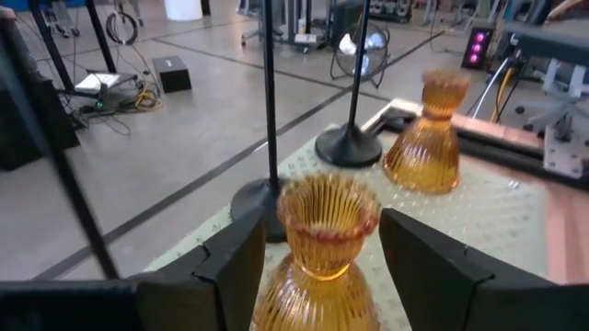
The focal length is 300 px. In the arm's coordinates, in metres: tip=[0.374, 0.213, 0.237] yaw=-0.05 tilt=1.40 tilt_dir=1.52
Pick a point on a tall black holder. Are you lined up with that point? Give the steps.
Tall black holder: pixel (348, 148)
Where the gripper would land if lowered vertically: (324, 220)
Error right in the picture ≈ 0.038 m
Error up in the picture ≈ 0.172 m
Picture right, in the arm's axes = (cos(yaw), sin(yaw)) = (cos(-0.05), sin(-0.05)) = (0.999, -0.050)
Picture up, in the arm's axes = (-sin(yaw), cos(yaw)) = (0.050, 0.999)
Move = error right * picture right + error up * picture up = 0.038 * (0.999, -0.050) + 0.172 * (0.050, 0.999) = (0.047, 0.170) m
New position = tip + move = (0.374, 0.213) + (0.047, 0.170) = (0.421, 0.383) m
Distance to move = sqrt(0.047^2 + 0.170^2) = 0.176 m
Lined up (within 0.02 m)? 0.176 >= 0.02, so no
